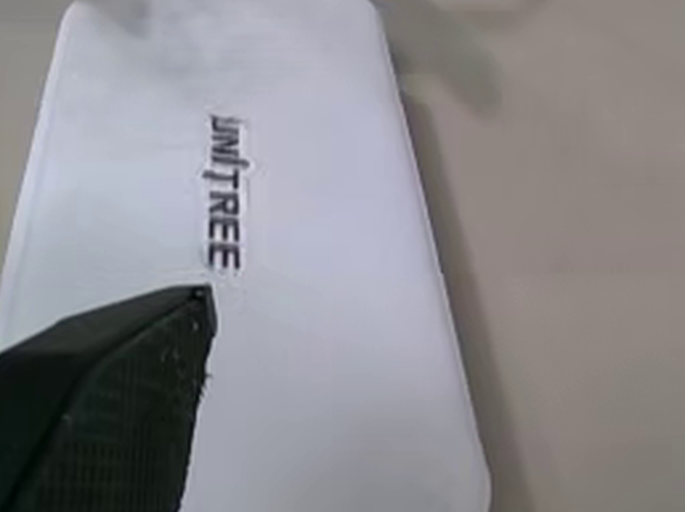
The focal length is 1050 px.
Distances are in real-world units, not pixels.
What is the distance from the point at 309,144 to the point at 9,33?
12.1cm

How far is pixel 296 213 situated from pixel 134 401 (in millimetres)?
161

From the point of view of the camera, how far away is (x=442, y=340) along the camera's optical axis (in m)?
0.214

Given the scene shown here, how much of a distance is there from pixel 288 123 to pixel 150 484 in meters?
0.189

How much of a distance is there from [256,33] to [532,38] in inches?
4.13

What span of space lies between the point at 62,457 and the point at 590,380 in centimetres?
17.6

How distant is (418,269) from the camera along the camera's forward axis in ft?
0.752

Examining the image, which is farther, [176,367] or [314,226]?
[314,226]

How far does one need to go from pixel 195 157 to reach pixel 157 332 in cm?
17.0

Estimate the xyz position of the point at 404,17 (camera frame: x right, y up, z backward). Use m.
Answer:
(0.022, 0.082, -0.358)

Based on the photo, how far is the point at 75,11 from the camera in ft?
0.999

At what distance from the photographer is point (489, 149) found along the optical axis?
29.9 cm

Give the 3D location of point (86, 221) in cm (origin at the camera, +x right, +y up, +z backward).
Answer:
(-5.5, 0.8, -23.8)

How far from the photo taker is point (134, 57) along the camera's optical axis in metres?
0.288

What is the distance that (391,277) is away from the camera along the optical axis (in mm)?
227

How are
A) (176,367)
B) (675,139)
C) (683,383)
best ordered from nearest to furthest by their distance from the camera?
(176,367) < (683,383) < (675,139)

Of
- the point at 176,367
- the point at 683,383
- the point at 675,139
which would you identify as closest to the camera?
the point at 176,367

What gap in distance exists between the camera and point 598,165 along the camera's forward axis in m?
0.296

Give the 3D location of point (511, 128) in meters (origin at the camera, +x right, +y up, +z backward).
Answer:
(0.050, 0.038, -0.309)

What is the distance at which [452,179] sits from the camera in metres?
0.289

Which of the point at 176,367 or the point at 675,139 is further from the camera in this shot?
the point at 675,139

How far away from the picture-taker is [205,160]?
25.5 cm
